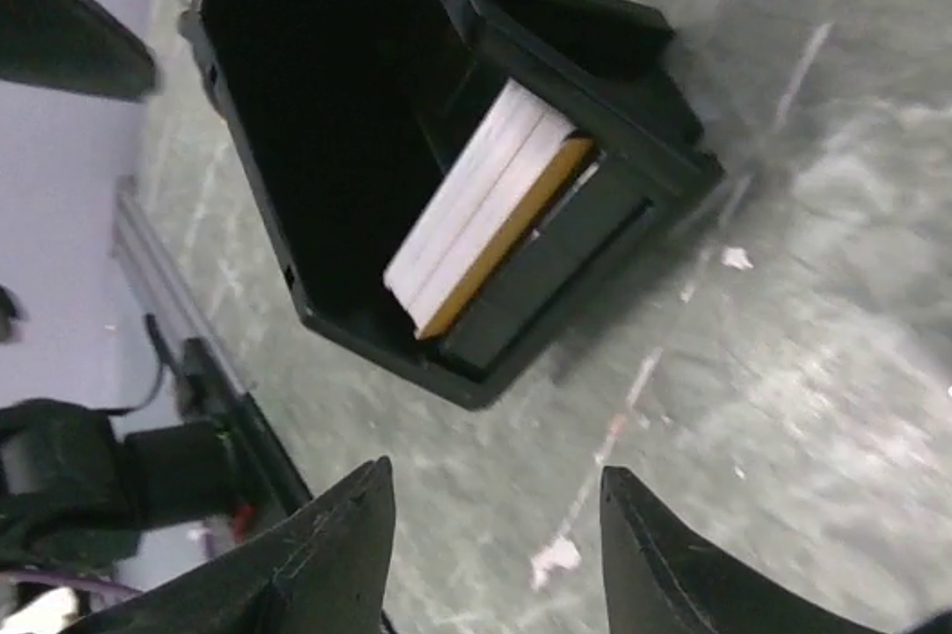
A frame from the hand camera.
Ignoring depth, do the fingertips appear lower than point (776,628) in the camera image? no
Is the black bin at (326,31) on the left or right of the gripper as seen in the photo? left
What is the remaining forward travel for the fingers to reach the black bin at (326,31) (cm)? 22.4cm
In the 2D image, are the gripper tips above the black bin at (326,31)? no
